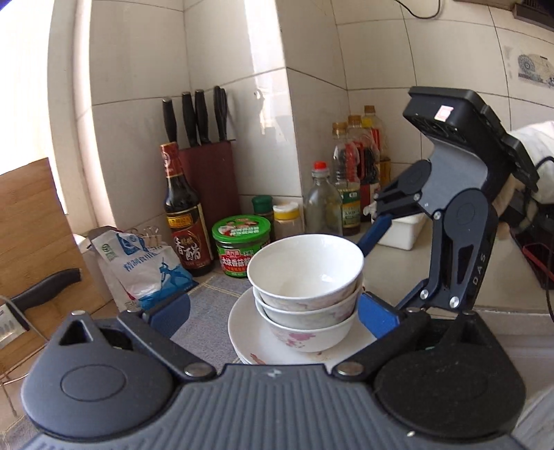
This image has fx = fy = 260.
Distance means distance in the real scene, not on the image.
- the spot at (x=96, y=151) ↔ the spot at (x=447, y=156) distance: 53.8 cm
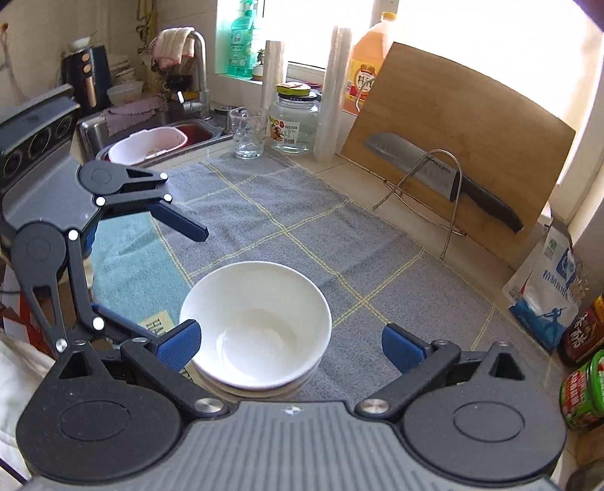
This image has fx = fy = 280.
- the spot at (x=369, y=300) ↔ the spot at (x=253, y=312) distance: 16.5 cm
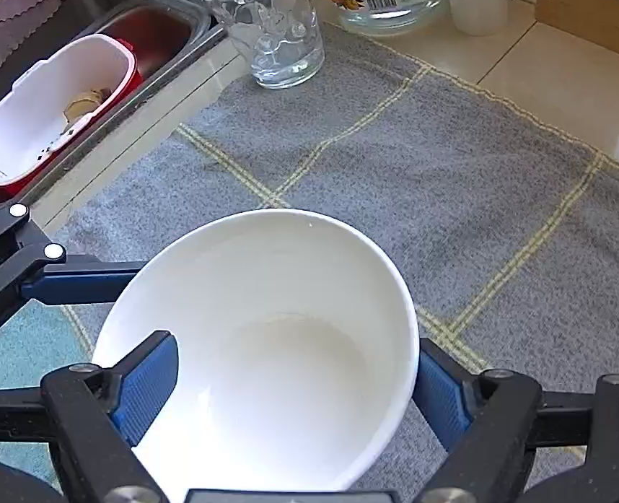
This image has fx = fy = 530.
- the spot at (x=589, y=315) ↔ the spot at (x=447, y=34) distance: 26.0 cm
